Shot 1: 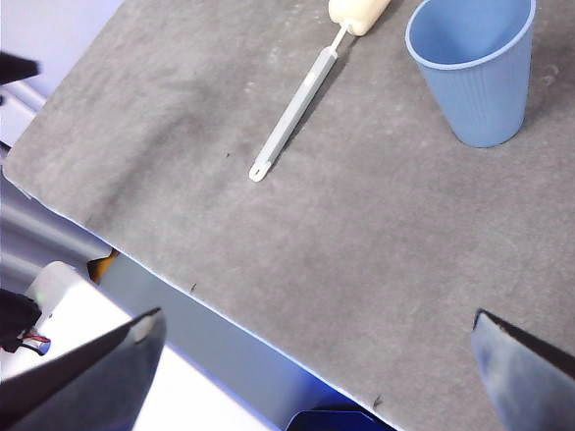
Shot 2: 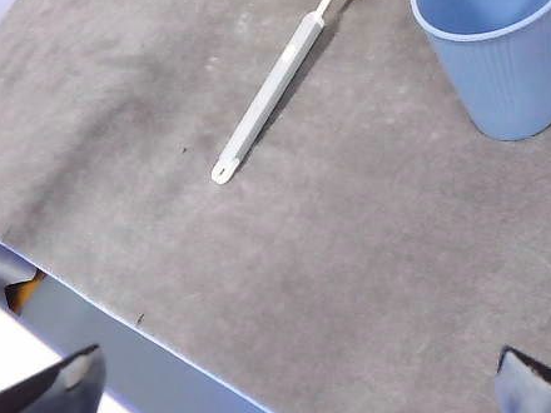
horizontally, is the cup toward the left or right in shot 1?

Right.

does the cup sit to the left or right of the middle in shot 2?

Right.

